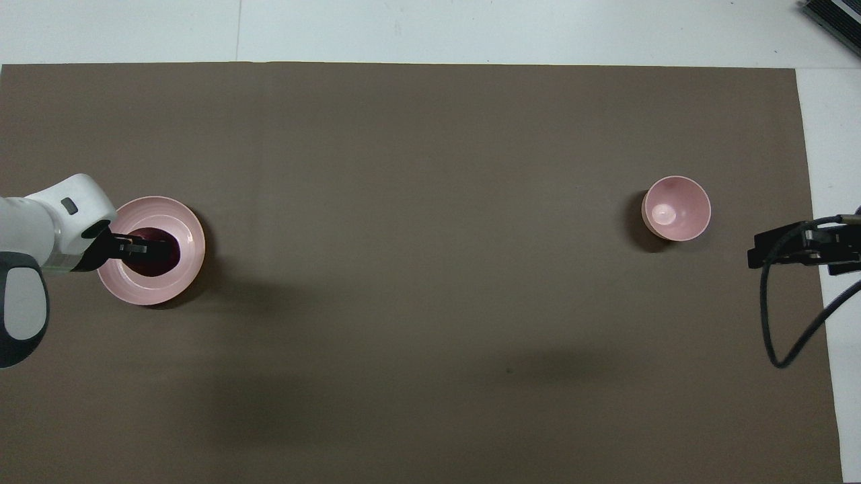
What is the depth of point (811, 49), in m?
0.95
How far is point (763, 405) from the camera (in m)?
0.85
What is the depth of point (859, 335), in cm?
86.2
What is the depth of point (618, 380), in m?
0.85
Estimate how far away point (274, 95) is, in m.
0.92
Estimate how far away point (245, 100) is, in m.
0.92
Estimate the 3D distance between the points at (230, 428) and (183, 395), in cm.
10.2
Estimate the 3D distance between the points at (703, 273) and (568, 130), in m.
0.38
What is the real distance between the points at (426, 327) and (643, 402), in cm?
42.3
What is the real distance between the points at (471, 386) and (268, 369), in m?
0.38
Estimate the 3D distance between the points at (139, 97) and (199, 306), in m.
0.45
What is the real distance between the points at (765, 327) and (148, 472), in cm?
115.0
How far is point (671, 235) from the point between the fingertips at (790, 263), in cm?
34.6
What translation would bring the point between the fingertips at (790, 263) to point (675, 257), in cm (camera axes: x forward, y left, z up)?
36.0, -6.0, -0.5
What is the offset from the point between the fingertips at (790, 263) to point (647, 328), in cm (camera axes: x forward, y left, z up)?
33.9, 0.3, -13.7
